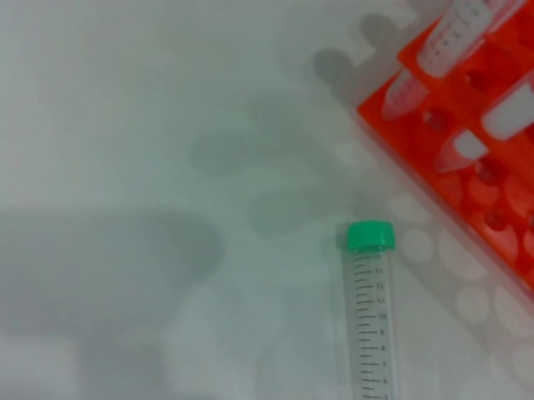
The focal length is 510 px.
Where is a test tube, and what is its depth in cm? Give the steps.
Pixel: (369, 326)
Endpoints: (346, 310), (390, 310)
Apparent span = 390 - 346 = 44 px
Physical span: about 2.0 cm
Distance = focal length * physical span / apparent span = 510 * 2.0 / 44 = 23.2 cm
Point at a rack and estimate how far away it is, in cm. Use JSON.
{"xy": [493, 192], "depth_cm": 25.2}
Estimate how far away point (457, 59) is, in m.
0.20
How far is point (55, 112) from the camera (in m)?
0.23
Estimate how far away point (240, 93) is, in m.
0.25
